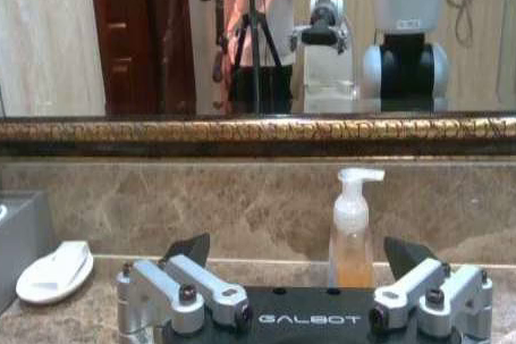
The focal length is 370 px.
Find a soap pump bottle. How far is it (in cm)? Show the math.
Pixel: (350, 243)
Edge pixels: (332, 226), (369, 230)
Size in pixels = √((369 − 332)² + (230 − 226)²) = 37 px
Real size ≈ 4.6 cm
Distance = focal length × real size / size in pixels = 370 × 4.6 / 37 = 46.0 cm
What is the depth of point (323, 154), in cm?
56.1
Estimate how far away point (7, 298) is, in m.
0.55
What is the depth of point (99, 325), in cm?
50.9
